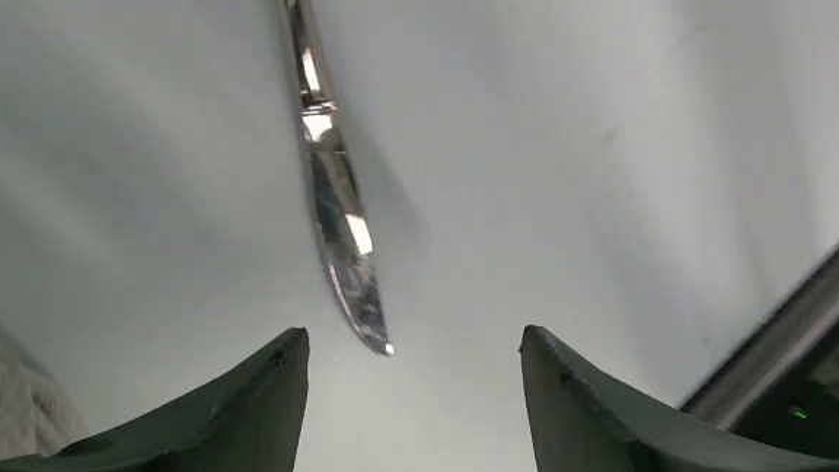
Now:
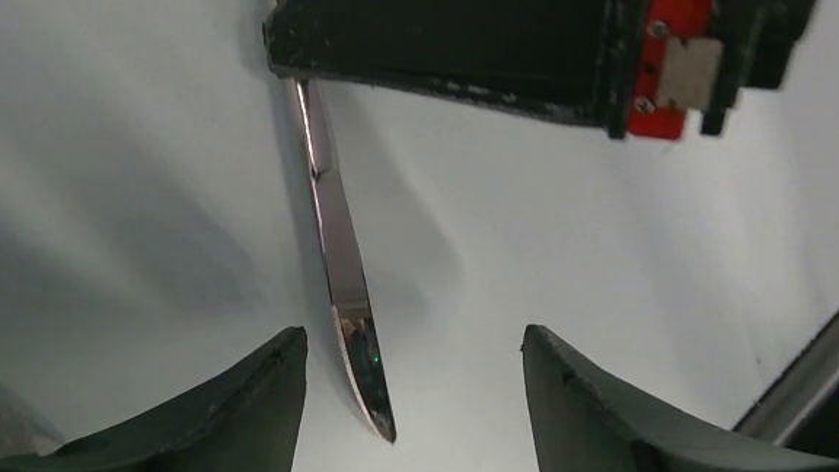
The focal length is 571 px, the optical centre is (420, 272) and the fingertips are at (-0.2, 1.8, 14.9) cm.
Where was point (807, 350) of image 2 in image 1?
[758, 336]
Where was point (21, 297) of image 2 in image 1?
[17, 251]
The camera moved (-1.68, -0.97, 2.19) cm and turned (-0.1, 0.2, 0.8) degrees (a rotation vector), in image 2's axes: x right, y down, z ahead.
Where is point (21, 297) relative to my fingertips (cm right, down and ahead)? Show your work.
Same point in image 1: (17, 251)
Lens distortion: small
Corrected for the turn = (17, 251) rotated by (0.1, -0.2, -0.8) degrees = (14, 256)
Disparity in y = 256 − 297 = -41 px
Pixels from centre = 256 − 272 = -16 px
Depth = (focal length × move down − pixels from centre × move ahead) / disparity = (571 × (-0.97) − (-16) × 2.19) / (-41) = (-553.87 − (-35.04)) / (-41) = -518.83 / (-41) = 12.7 cm
Right of the camera = (x − centre x) × depth / focal length = (21 − 420) × 12.7 / 571 = -8.9 cm
Down from the camera = (y − centre y) × depth / focal length = (297 − 272) × 12.7 / 571 = 0.6 cm
Offset = (right, down, depth) − fingertips = (-8.9, 0.6, 12.7) − (-0.2, 1.8, 14.9) = (-8.7, -1.2, -2.2) cm
Would the fingertips close on that exact spot? no
